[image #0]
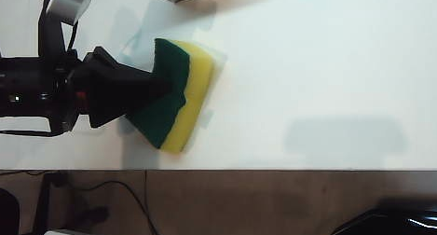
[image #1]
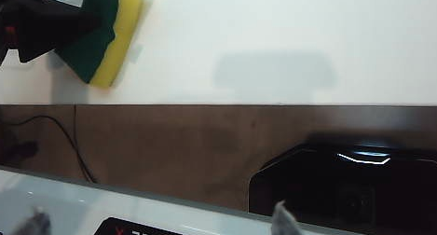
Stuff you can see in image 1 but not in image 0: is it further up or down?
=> down
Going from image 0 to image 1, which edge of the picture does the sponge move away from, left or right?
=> right
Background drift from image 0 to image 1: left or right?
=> left
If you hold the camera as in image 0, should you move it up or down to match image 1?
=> down
